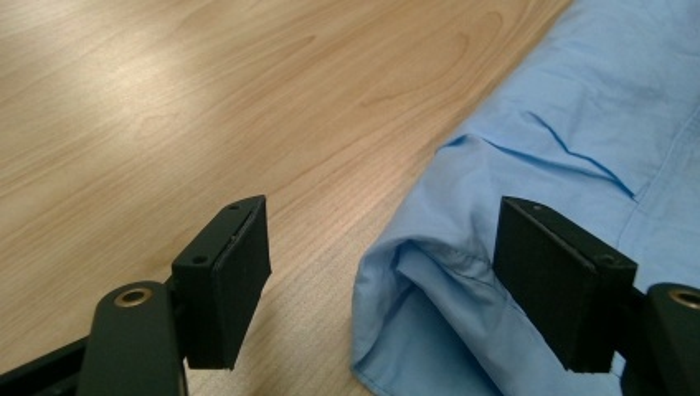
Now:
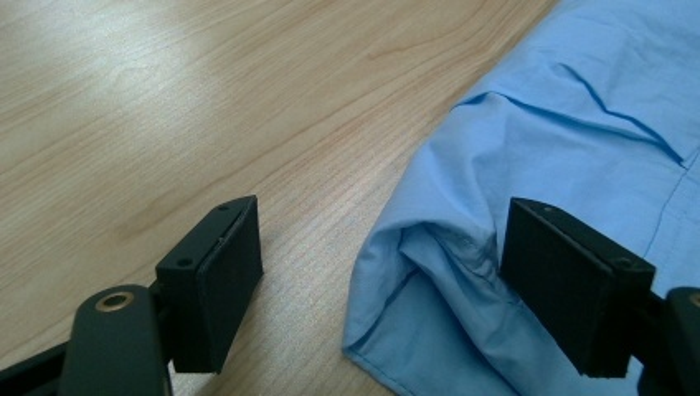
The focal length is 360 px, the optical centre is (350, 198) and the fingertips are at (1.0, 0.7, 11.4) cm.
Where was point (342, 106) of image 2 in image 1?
[339, 149]
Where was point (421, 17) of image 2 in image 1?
[408, 67]
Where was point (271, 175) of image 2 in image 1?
[278, 213]
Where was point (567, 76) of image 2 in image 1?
[533, 122]
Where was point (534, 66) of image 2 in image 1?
[505, 114]
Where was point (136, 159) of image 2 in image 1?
[160, 199]
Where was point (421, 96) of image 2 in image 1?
[408, 140]
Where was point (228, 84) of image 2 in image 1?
[239, 131]
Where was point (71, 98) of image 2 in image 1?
[102, 143]
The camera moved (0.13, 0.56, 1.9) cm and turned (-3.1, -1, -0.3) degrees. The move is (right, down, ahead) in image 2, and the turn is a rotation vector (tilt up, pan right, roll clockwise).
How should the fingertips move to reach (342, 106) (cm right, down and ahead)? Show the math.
In image 1: (339, 149)
Lens distortion: small
With the camera's turn undone = (339, 149) rotated by (3.1, 1, 0.3) degrees = (346, 129)
Parallax in y = 129 − 106 = 23 px
Pixels from centre = 129 − 198 = -69 px
Depth = (focal length × move down − pixels from centre × move ahead) / parallax = (360 × 0.56 − (-69) × 1.9) / 23 = (201.6 − (-131.1)) / 23 = 332.7 / 23 = 14.5 cm
Right of the camera = (x − centre x) × depth / focal length = (342 − 350) × 14.5 / 360 = -0.3 cm
Down from the camera = (y − centre y) × depth / focal length = (106 − 198) × 14.5 / 360 = -3.7 cm
Offset = (right, down, depth) − fingertips = (-0.3, -3.7, 14.5) − (1.0, 0.7, 11.4) = (-1.3, -4.4, 3.1) cm
Would the fingertips close on that exact spot? no
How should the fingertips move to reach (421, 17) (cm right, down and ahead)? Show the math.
In image 1: (408, 67)
Lens distortion: small
With the camera's turn undone = (408, 67) rotated by (3.1, 1, 0.3) degrees = (417, 44)
Parallax in y = 44 − 17 = 27 px
Pixels from centre = 44 − 198 = -154 px
Depth = (focal length × move down − pixels from centre × move ahead) / parallax = (360 × 0.56 − (-154) × 1.9) / 27 = (201.6 − (-292.6)) / 27 = 494.2 / 27 = 18.3 cm
Right of the camera = (x − centre x) × depth / focal length = (421 − 350) × 18.3 / 360 = 3.6 cm
Down from the camera = (y − centre y) × depth / focal length = (17 − 198) × 18.3 / 360 = -9.2 cm
Offset = (right, down, depth) − fingertips = (3.6, -9.2, 18.3) − (1.0, 0.7, 11.4) = (2.6, -9.9, 6.9) cm
Would the fingertips close on that exact spot? no
